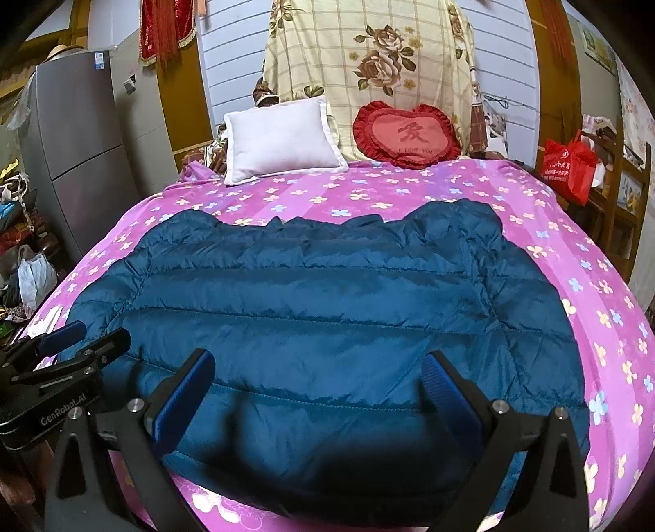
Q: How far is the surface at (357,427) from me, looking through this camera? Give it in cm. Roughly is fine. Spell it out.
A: Eleven centimetres.
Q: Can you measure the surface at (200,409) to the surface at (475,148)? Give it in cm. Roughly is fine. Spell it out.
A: One hundred fifteen centimetres.
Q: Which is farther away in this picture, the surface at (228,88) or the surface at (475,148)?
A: The surface at (228,88).
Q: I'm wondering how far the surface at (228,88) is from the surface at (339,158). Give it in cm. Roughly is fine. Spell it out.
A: Eighty-two centimetres.
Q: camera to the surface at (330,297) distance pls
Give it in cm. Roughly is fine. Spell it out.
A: Seventeen centimetres.
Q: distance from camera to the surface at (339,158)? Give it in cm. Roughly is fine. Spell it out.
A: Eighty-one centimetres.
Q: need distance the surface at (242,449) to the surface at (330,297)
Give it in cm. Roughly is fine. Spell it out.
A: Eleven centimetres.
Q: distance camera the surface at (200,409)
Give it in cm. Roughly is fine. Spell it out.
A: Thirteen centimetres.
